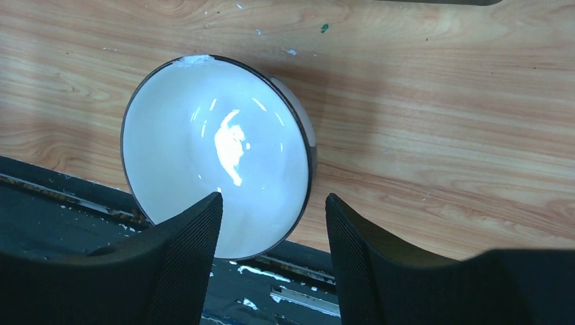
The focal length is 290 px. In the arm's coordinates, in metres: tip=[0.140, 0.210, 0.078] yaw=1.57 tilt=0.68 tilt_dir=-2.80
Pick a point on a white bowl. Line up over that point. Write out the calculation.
White bowl: at (218, 135)
Spot straight below the gripper: (300, 167)
Gap right in the picture ≈ -0.053 m
Gap up in the picture ≈ 0.024 m
Picture right, in the arm's axes = (cos(yaw), sin(yaw)) = (cos(1.57), sin(1.57)) = (0.001, 1.000)
Picture up, in the arm's axes = (-sin(yaw), cos(yaw)) = (-1.000, 0.001)
Move = gap right × picture right + gap up × picture up = -0.053 × (0.001, 1.000) + 0.024 × (-1.000, 0.001) = (-0.024, -0.053) m
Target = tip + move = (0.140, 0.210) + (-0.024, -0.053) = (0.116, 0.157) m
Length of the move = √((-0.024)² + (-0.053)²) = 0.058 m
Lined up before the move (within 0.02 m)? 0.058 ≥ 0.02, so no
